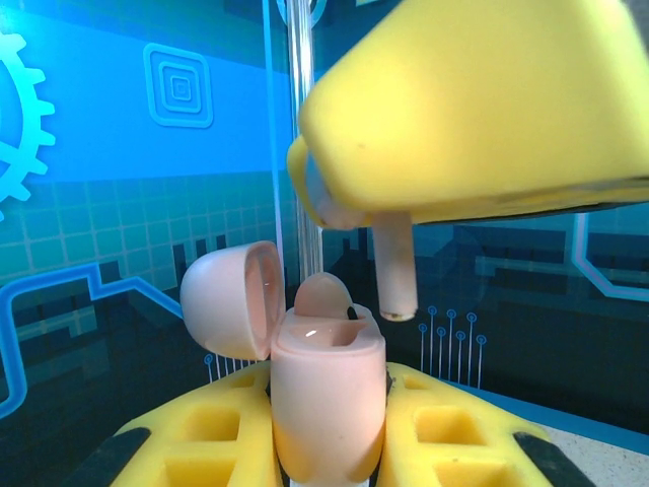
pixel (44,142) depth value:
0.465 meters.
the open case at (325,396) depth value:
0.063 meters.
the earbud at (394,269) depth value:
0.058 meters.
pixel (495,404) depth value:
0.672 meters.
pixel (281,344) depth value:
0.066 meters.
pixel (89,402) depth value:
0.526 meters.
